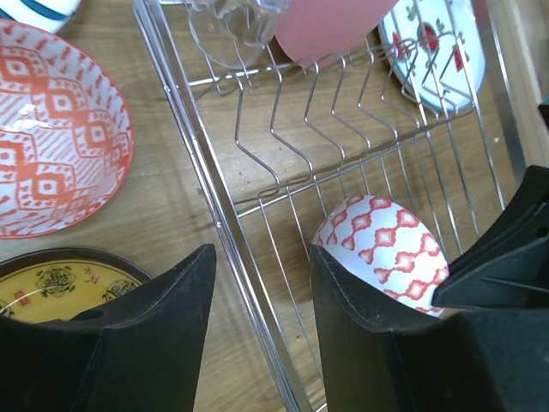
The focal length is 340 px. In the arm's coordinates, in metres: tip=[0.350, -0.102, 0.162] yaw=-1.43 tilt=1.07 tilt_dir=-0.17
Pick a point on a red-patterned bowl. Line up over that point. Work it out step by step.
Red-patterned bowl: at (67, 132)
Going straight down, the gripper lands at: (183, 250)
Offset right in the picture ≈ -0.086 m
Offset up in the picture ≈ 0.080 m
Picture right, in the arm's axes = (cos(yaw), sin(yaw)) = (cos(-1.43), sin(-1.43)) = (0.140, -0.990)
Picture up, in the arm's axes = (-sin(yaw), cos(yaw)) = (0.990, 0.140)
Move = offset right * picture right + offset up * picture up = -0.086 * (0.140, -0.990) + 0.080 * (0.990, 0.140) = (0.067, 0.096) m
New position = tip + move = (0.350, -0.102) + (0.067, 0.096) = (0.417, -0.006) m
Length of the move = sqrt(0.067^2 + 0.096^2) = 0.117 m
Lined up to begin with (within 0.02 m)? 0.117 >= 0.02, so no
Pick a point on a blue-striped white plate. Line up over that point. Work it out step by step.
Blue-striped white plate: at (46, 15)
Going straight down, the gripper lands at: (183, 250)
Offset right in the picture ≈ -0.102 m
Offset up in the picture ≈ 0.159 m
Picture right, in the arm's axes = (cos(yaw), sin(yaw)) = (cos(-1.43), sin(-1.43)) = (0.140, -0.990)
Picture up, in the arm's axes = (-sin(yaw), cos(yaw)) = (0.990, 0.140)
Move = offset right * picture right + offset up * picture up = -0.102 * (0.140, -0.990) + 0.159 * (0.990, 0.140) = (0.143, 0.123) m
New position = tip + move = (0.350, -0.102) + (0.143, 0.123) = (0.493, 0.021) m
Length of the move = sqrt(0.143^2 + 0.123^2) = 0.189 m
Lined up to begin with (within 0.02 m)? 0.189 >= 0.02, so no
